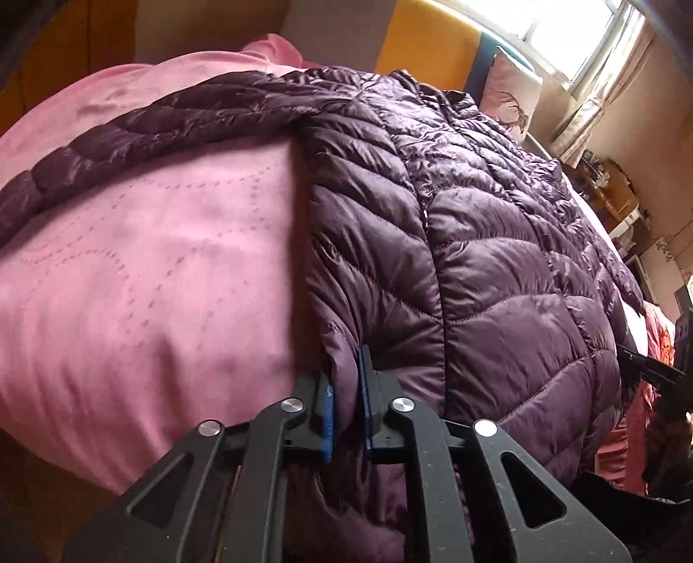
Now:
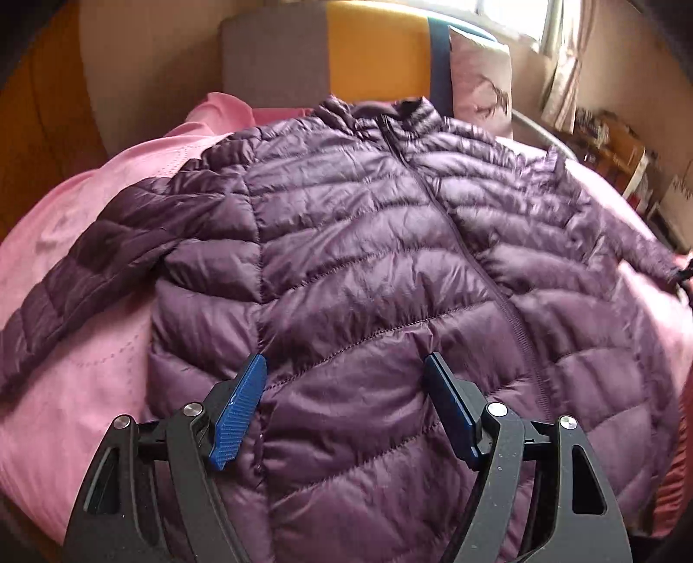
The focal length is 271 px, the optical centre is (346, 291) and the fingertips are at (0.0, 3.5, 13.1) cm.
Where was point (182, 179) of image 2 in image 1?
[305, 77]
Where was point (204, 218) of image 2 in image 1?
[339, 106]
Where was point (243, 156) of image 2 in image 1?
[353, 82]
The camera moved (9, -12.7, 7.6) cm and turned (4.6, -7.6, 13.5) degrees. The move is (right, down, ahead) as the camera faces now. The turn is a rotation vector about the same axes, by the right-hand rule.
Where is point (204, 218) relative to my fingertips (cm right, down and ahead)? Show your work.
Same point in image 1: (339, 106)
Lens distortion: large, but it has little effect on this depth
With the camera's turn undone = (339, 106) rotated by (-4.6, 7.6, -13.5) degrees = (336, 139)
Shift in x = 336 - 204 = 132 px
Pixels from centre = 336 - 346 = -10 px
Depth = (focal length * move right - pixels from centre * move ahead) / shift = (271 * 9 - (-10) * 7.6) / 132 = (2439 - (-76)) / 132 = 2515 / 132 = 19.1 cm
Right of the camera ≈ -11.5 cm
Down from the camera ≈ -5.9 cm
Offset = (right, down, depth) - fingertips = (-11.5, -5.9, 19.1) - (0.0, 3.5, 13.1) = (-11.5, -9.4, 6.0) cm
Between the fingers? no
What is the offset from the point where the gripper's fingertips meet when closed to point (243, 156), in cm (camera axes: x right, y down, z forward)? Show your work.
Same point in image 1: (353, 82)
Lens distortion: large, but it has little effect on this depth
With the camera's turn undone = (353, 82) rotated by (-4.6, 7.6, -13.5) degrees = (343, 114)
Shift in x = 343 - 243 = 100 px
Pixels from centre = 343 - 346 = -3 px
Depth = (focal length * move right - pixels from centre * move ahead) / shift = (271 * 9 - (-3) * 7.6) / 100 = (2439 - (-22.8)) / 100 = 2461.8 / 100 = 24.6 cm
Right of the camera ≈ -11.0 cm
Down from the camera ≈ -14.4 cm
Offset = (right, down, depth) - fingertips = (-11.0, -14.4, 24.6) - (0.0, 3.5, 13.1) = (-11.0, -17.9, 11.5) cm
Between the fingers? no
